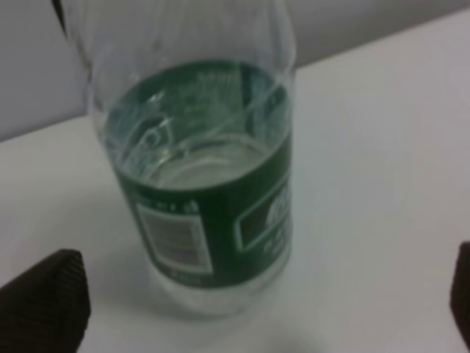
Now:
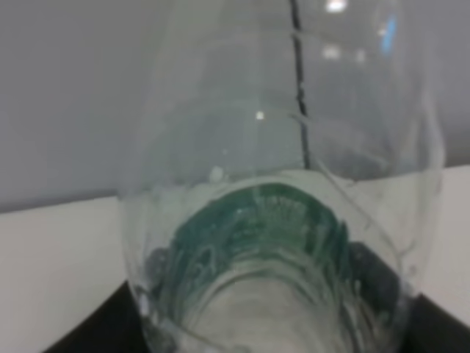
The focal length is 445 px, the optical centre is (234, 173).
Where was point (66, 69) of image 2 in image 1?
out of view
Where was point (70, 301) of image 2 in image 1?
out of view
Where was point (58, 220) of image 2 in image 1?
out of view
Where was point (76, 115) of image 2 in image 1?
out of view
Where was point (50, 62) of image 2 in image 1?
out of view
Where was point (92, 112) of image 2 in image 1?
out of view
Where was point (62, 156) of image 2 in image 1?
out of view
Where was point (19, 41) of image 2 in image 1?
out of view
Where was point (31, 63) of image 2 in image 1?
out of view
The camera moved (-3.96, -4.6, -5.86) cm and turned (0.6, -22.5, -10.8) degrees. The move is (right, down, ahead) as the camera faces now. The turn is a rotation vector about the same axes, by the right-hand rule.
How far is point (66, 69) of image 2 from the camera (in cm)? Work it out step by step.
Same point in image 1: out of view, so can't triangulate
Depth ~ 30.6 cm
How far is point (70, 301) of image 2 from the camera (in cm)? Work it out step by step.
Same point in image 1: out of view, so can't triangulate
Depth ~ 24.3 cm
